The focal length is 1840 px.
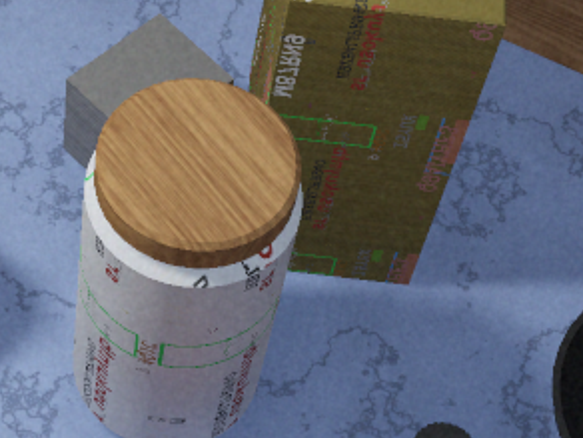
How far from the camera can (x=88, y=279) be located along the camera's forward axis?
626mm

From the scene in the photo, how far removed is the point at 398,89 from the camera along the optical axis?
0.640 m

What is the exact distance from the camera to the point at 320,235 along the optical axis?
2.370 feet

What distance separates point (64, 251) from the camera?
2.424ft

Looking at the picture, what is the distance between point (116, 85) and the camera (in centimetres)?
72.6

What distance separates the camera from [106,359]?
0.651 m

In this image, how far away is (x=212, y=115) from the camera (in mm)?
602

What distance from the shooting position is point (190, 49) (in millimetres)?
740

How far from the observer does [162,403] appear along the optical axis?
660mm
